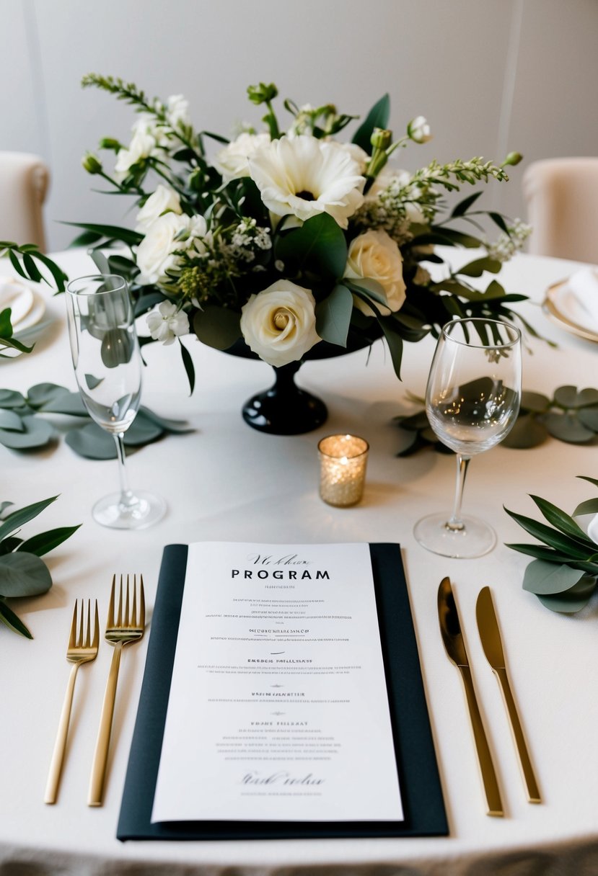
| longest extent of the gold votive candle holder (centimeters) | 6.7 |
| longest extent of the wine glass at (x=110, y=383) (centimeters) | 21.8 |
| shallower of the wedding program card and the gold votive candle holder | wedding program card |
